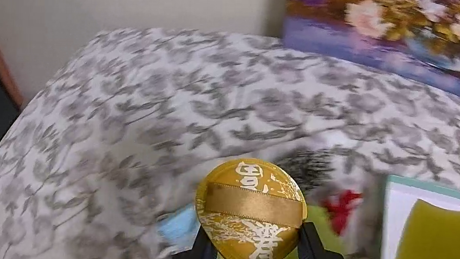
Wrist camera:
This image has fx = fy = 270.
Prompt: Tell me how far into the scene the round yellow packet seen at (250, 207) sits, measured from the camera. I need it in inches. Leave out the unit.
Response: 4.4

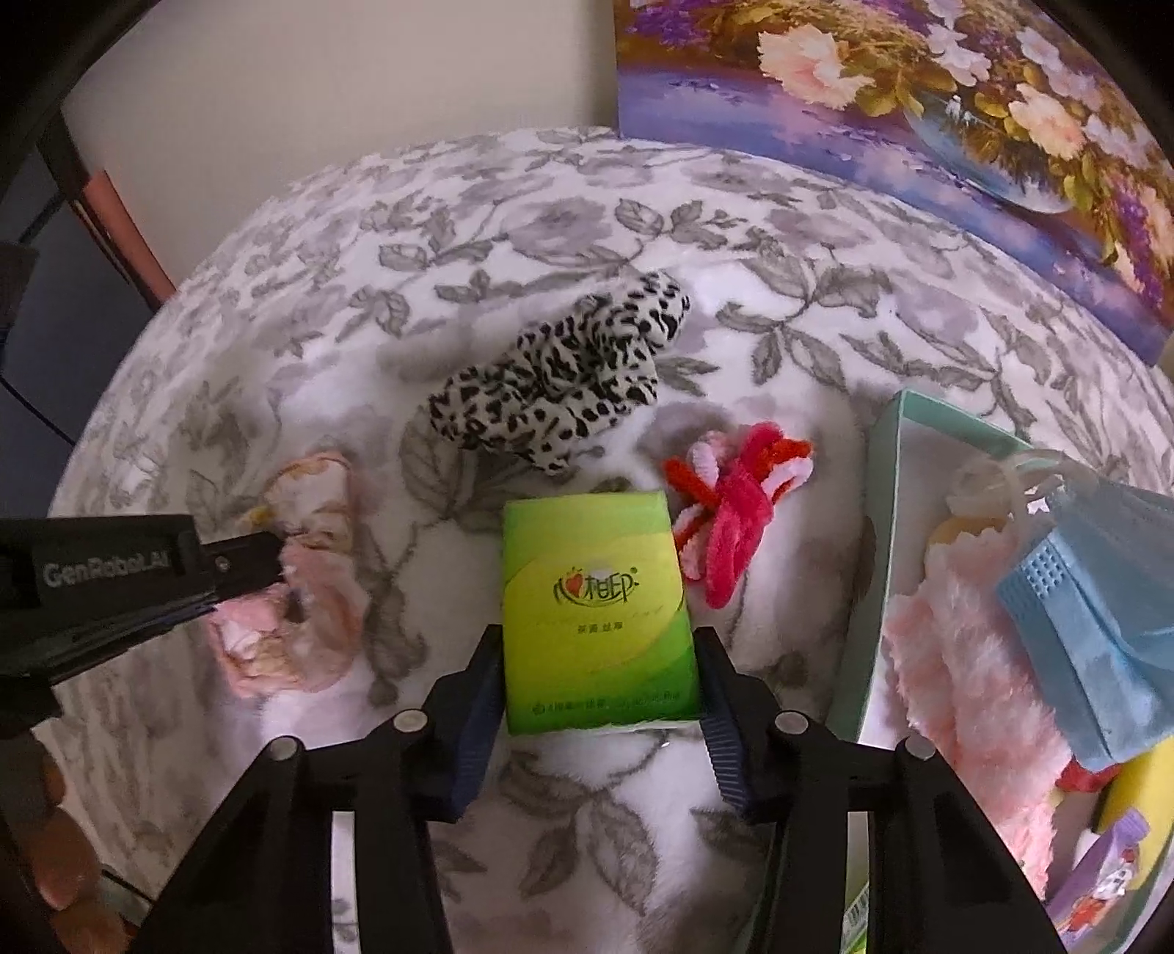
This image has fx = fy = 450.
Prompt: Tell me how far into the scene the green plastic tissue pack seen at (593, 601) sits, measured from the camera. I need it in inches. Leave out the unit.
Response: 4.3

